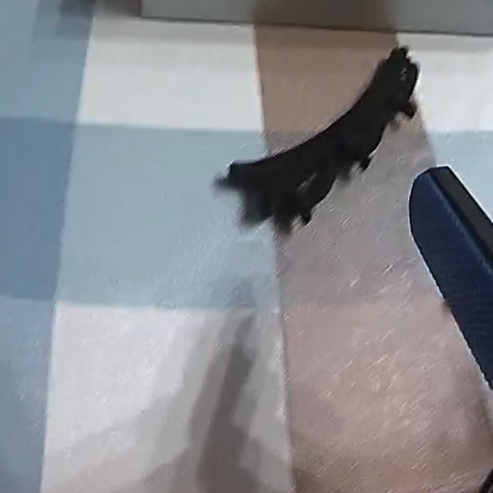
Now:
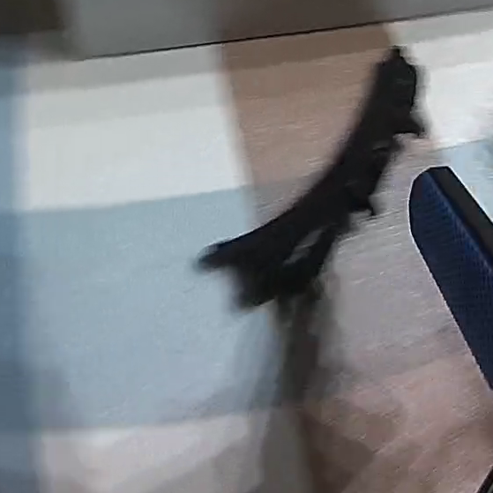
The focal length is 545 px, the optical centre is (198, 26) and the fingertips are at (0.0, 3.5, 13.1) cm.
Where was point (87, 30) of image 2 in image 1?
out of view
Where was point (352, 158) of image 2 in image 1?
[352, 122]
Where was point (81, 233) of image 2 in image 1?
[125, 145]
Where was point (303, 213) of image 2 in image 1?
[308, 157]
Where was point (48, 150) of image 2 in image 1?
[105, 81]
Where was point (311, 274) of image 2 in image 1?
[310, 205]
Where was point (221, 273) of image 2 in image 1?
[234, 193]
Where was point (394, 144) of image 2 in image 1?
[391, 121]
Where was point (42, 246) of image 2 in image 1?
[91, 151]
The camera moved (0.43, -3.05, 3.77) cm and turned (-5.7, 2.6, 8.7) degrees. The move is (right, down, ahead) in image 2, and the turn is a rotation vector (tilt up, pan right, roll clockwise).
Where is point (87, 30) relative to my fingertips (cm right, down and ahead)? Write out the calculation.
Same point in image 1: out of view, so can't triangulate
Depth ≈ 16.2 cm
Right of the camera = (x - centre x) × depth / focal length = (87 - 198) × 16.2 / 545 = -3.3 cm
Down from the camera = (y - centre y) × depth / focal length = (30 - 26) × 16.2 / 545 = 0.1 cm
Offset = (right, down, depth) - fingertips = (-3.3, 0.1, 16.2) - (0.0, 3.5, 13.1) = (-3.3, -3.4, 3.1) cm
If I closed now, would that point be between the fingertips? no
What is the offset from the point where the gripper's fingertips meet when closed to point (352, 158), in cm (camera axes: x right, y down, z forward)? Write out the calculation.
Same point in image 1: (352, 122)
Lens distortion: large, but it mostly cancels out here
With the camera's turn undone = (352, 122) rotated by (5.7, -2.6, -8.7) degrees = (333, 44)
Shift in y = 44 - 158 = -114 px
Pixels from centre = 44 - 26 = 18 px
Depth = (focal length × move down - pixels from centre × move ahead) / shift = (545 × (-3.05) - 18 × 3.77) / (-114) = (-1662.25 - 67.86) / (-114) = -1730.11 / (-114) = 15.2 cm
Right of the camera ≈ 4.5 cm
Down from the camera ≈ 3.9 cm
Offset = (right, down, depth) - fingertips = (4.5, 3.9, 15.2) - (0.0, 3.5, 13.1) = (4.5, 0.4, 2.1) cm
If I closed now, would that point be between the fingertips? no
